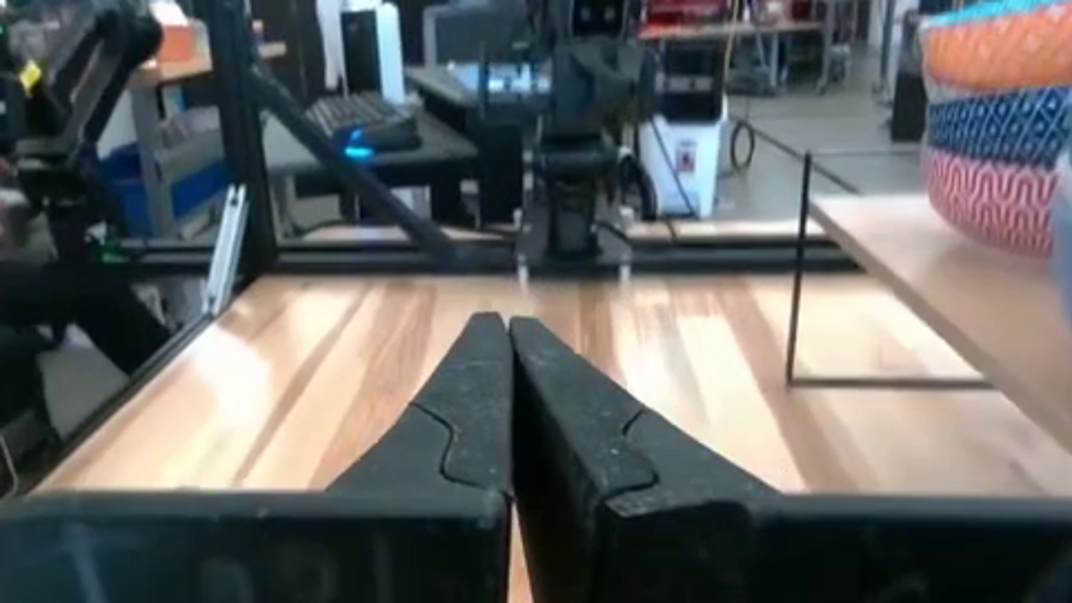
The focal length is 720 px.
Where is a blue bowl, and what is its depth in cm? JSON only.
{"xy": [1006, 127], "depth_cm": 34.9}
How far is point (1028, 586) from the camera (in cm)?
3.5
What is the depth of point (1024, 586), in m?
0.035
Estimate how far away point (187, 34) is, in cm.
243.4
